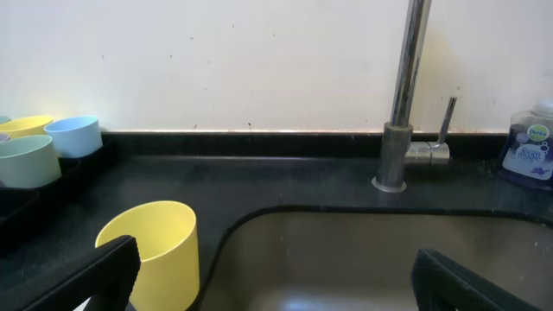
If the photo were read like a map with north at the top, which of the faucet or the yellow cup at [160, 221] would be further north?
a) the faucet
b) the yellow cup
a)

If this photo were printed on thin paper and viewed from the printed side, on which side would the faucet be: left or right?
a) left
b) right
b)

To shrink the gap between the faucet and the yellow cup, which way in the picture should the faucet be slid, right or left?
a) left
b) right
a)

